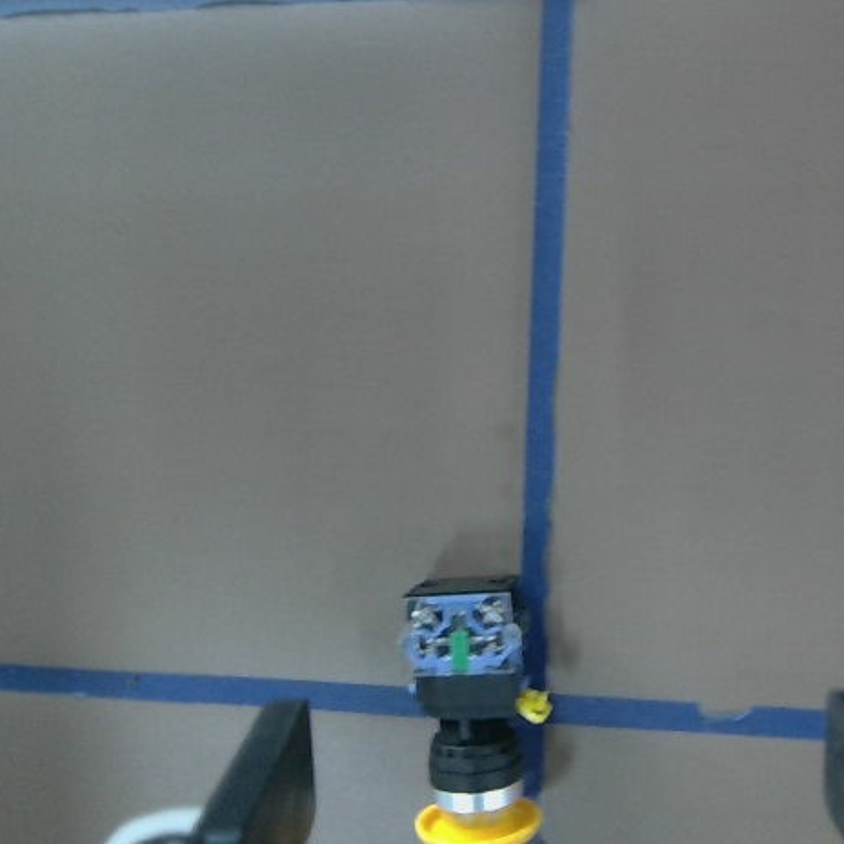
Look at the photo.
I'm teleoperating. How do I nudge the gripper in its own frame to get to the yellow cap at (519,817)? (Unit: cm)

The yellow cap at (519,817) is 0.7cm left, 7.4cm down and 8.6cm forward.

